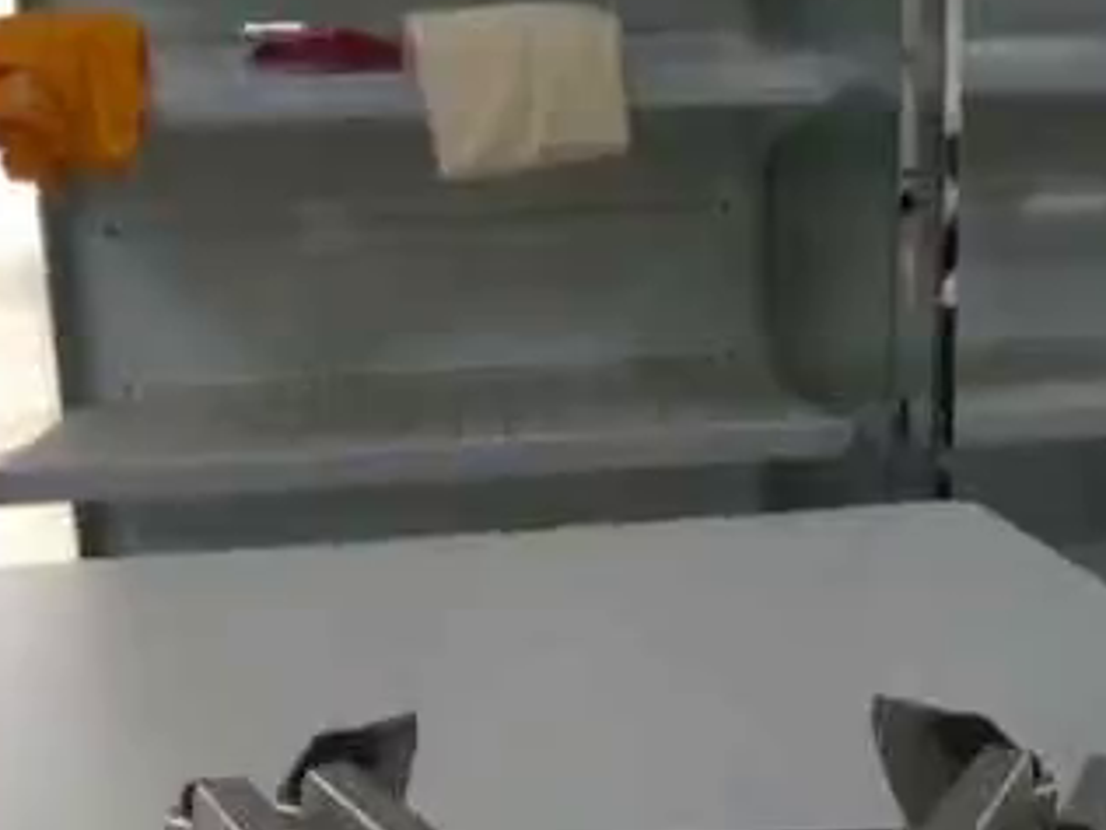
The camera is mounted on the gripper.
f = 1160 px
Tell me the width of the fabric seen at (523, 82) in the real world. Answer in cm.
19.6 centimetres.

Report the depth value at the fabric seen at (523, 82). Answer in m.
1.120 metres.

